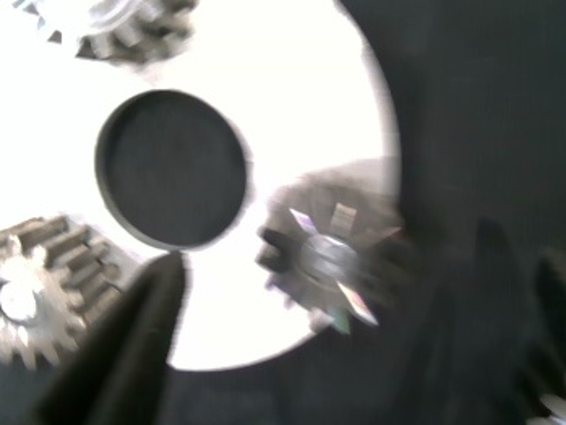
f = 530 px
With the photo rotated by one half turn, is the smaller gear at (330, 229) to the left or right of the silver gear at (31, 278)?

left

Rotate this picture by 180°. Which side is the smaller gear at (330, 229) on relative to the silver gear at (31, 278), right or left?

left

